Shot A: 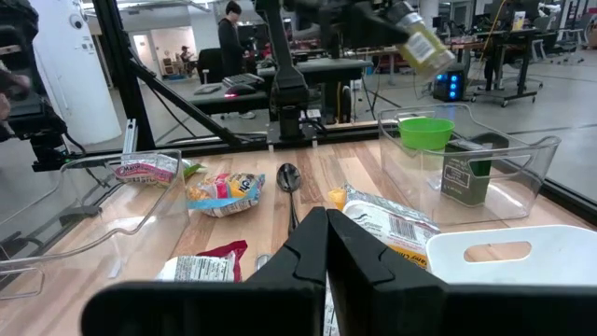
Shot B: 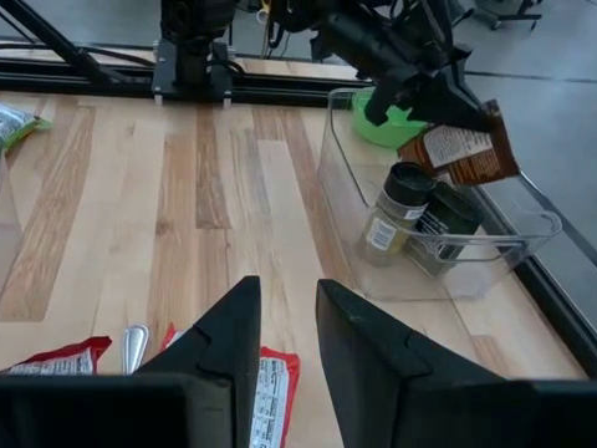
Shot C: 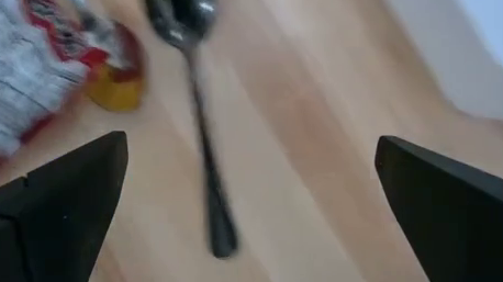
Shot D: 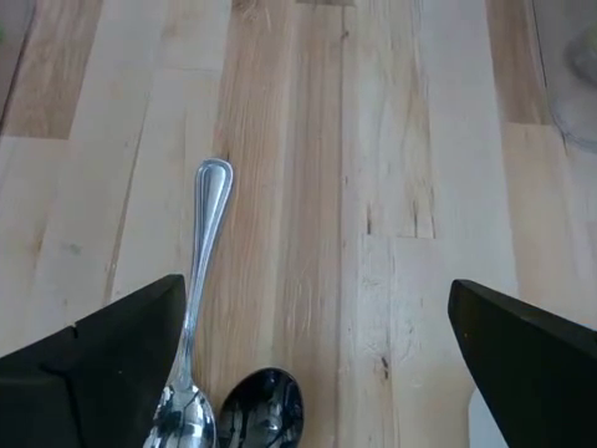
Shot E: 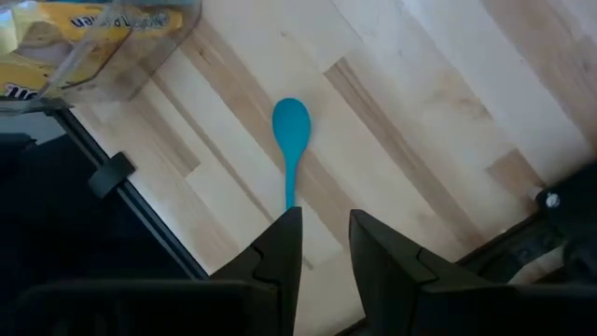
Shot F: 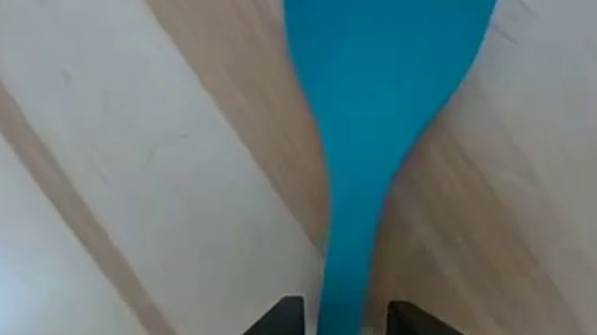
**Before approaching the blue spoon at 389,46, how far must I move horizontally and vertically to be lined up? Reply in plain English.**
Getting the TCP in line with the blue spoon at 389,46 takes 0.5 centimetres to the right and 5.3 centimetres up.

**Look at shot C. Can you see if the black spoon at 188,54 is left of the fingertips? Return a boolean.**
True

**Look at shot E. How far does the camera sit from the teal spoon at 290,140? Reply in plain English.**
The estimated depth of the teal spoon at 290,140 from the camera is 28.2 centimetres.

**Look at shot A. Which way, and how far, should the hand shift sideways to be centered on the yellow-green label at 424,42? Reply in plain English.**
The left/right displacement of the yellow-green label at 424,42 relative to the tool tip is 14.8 centimetres to the right.

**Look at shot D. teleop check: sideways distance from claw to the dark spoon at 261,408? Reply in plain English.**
Centering the tool tip on the dark spoon at 261,408 calls for a sideways translation of 2.0 centimetres to the left.

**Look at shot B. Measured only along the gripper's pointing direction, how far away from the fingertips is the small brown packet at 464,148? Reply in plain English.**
Along the tool axis, the small brown packet at 464,148 sits beyond the tool tip by 32.8 centimetres.

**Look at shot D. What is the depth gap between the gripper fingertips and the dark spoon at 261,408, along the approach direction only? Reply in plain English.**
The fingertips would come level with the dark spoon at 261,408 after a forward move of 4.4 centimetres.

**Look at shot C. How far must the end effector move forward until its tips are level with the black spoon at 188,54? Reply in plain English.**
The axial distance from the jaws to the black spoon at 188,54 is 10.2 centimetres.

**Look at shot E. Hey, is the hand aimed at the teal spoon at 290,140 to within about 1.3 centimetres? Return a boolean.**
False

